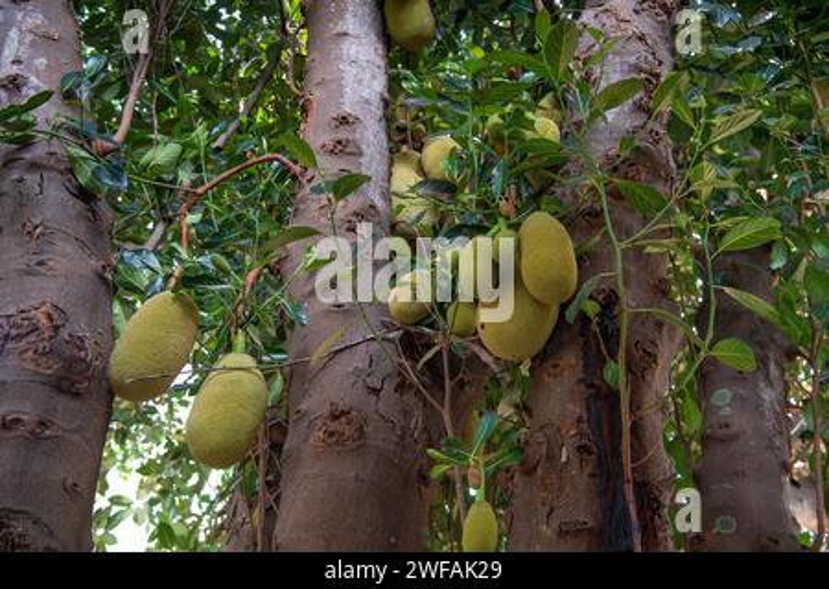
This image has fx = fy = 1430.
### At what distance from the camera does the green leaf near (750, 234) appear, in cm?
343 cm.

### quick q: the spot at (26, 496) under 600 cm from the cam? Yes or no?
Yes.

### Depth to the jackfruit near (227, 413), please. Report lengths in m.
3.53 m.

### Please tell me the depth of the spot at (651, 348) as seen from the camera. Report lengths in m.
3.43 m.

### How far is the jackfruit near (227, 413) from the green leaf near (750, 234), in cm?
135 cm.

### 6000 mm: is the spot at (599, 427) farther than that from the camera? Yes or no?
No.

